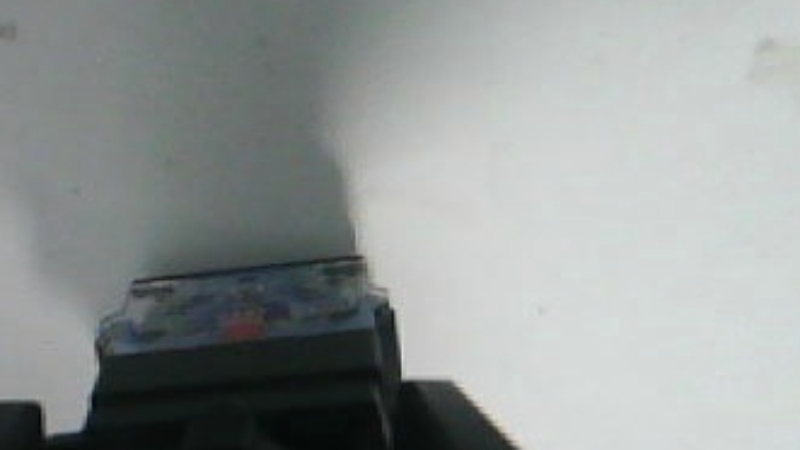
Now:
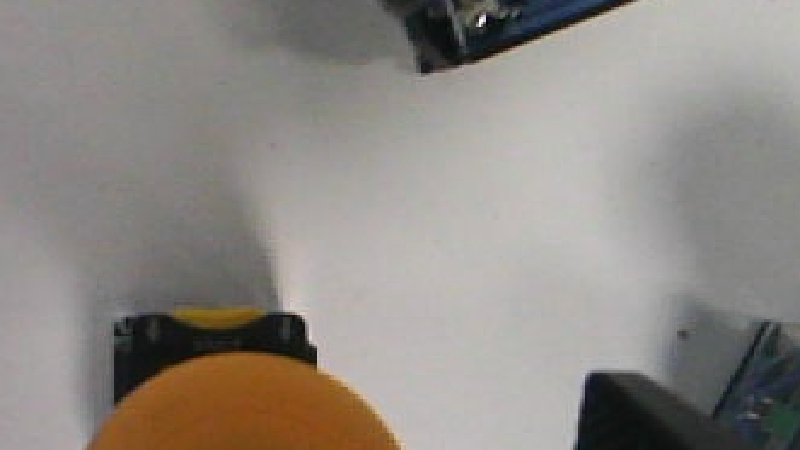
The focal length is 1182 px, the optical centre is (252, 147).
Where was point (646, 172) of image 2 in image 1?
out of view
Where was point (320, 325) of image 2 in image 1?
out of view
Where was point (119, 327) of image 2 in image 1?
out of view
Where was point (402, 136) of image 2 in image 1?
out of view
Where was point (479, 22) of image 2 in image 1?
out of view
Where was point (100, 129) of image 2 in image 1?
out of view
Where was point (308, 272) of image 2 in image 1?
out of view
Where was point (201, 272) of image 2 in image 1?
out of view
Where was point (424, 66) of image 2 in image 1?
out of view
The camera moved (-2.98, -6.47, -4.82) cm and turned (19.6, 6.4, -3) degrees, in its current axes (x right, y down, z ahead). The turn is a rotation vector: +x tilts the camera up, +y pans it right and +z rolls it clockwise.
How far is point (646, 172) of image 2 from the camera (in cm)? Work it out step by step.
Same point in image 1: out of view, so can't triangulate
Depth: about 21.5 cm
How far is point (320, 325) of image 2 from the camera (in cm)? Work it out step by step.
Same point in image 1: out of view, so can't triangulate
Depth: about 20.9 cm
